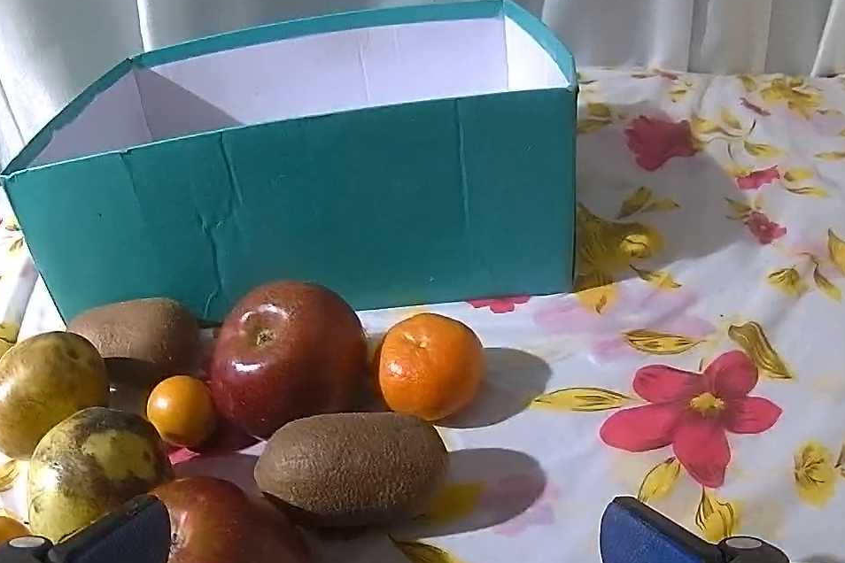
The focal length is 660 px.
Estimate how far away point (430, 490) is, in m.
0.219
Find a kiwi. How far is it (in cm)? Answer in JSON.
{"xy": [352, 467], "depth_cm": 21.4}
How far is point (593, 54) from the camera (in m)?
0.549
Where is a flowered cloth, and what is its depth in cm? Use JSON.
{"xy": [817, 320], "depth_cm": 28.8}
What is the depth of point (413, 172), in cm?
28.5
